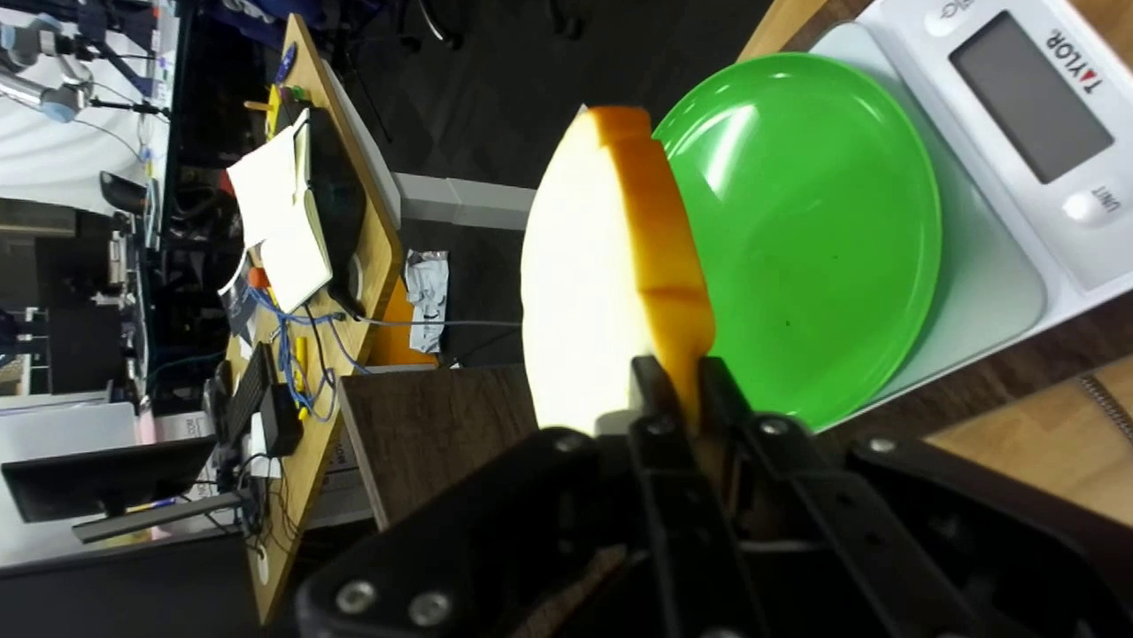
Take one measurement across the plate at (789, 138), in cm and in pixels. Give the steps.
Physical size ≈ 15.6 cm
Edges: (768, 56), (860, 405)
Apparent size = √((860 - 768)² + (405 - 56)²) = 361 px
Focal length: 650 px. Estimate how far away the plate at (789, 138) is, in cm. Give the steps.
Depth = focal length × physical size / apparent size = 650 × 15.6 / 361 = 28.1 cm
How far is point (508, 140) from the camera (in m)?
2.25
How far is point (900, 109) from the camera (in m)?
0.25
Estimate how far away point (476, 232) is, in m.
2.56
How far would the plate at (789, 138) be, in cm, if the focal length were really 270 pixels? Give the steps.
Depth = focal length × physical size / apparent size = 270 × 15.6 / 361 = 11.7 cm
